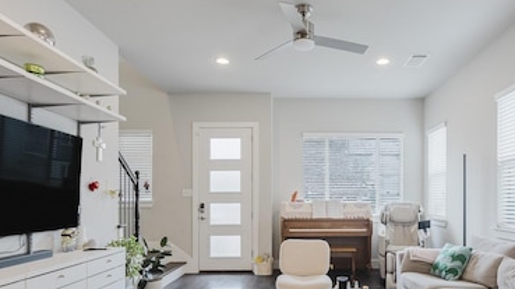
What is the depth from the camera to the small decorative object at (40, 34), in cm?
252.0
